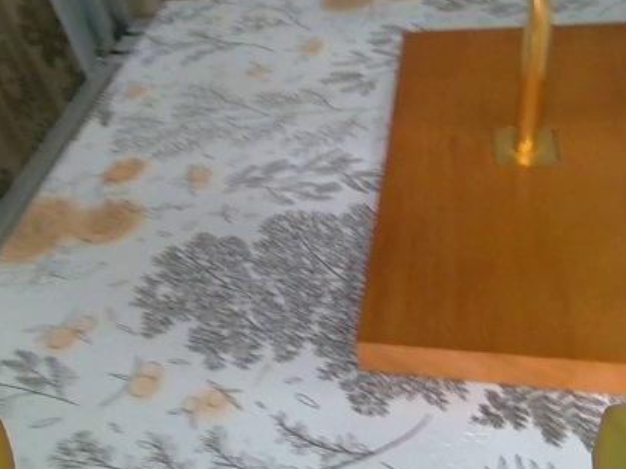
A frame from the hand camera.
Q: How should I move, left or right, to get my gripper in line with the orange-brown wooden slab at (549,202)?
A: Right.
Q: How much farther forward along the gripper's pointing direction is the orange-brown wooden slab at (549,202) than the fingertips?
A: 14.0 cm.
